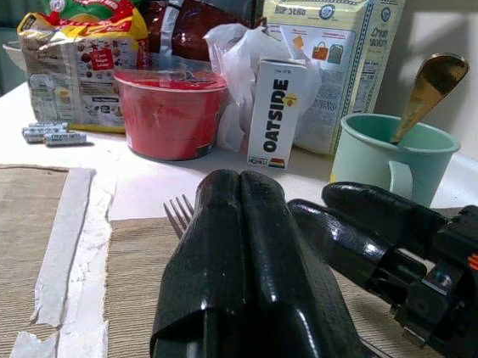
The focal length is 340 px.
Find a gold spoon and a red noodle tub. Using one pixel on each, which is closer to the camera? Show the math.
Gold spoon: pixel (442, 71), depth ≈ 21.9 cm
Red noodle tub: pixel (171, 106), depth ≈ 35.6 cm
Comparison: 21.9 < 35.6
Closer: gold spoon
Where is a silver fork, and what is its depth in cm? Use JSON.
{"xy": [181, 214], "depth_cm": 28.9}
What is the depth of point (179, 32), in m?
0.455
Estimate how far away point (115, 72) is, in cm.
38.9
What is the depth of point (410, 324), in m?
0.132
